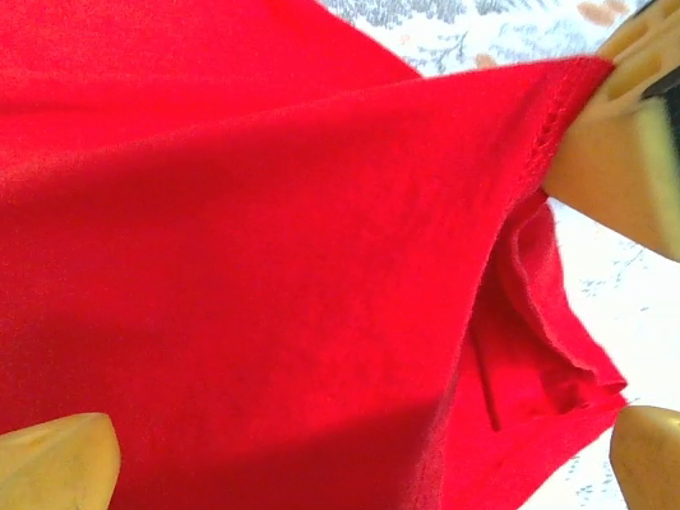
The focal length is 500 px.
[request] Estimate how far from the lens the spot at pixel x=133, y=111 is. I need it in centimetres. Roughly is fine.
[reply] I'd estimate 27 cm.
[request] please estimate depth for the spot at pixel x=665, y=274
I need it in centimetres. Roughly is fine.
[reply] 31 cm or so.
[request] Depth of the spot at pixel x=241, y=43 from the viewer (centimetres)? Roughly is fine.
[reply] It's 32 cm away.
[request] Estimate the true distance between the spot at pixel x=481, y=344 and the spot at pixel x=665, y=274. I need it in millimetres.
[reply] 152 mm
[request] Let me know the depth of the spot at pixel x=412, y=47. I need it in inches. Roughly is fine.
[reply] Maybe 15 in.
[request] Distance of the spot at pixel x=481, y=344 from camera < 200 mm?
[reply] No.
